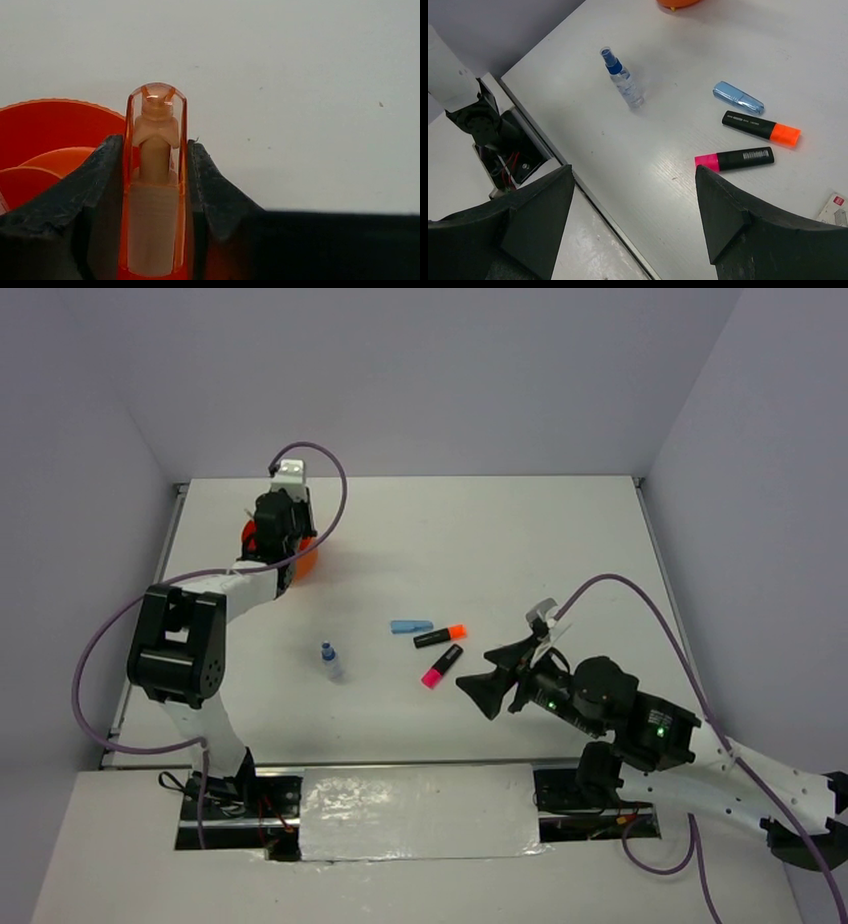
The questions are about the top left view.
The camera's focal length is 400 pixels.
The round orange organiser located at (49, 134) on the left side of the tool? Yes or no?
Yes
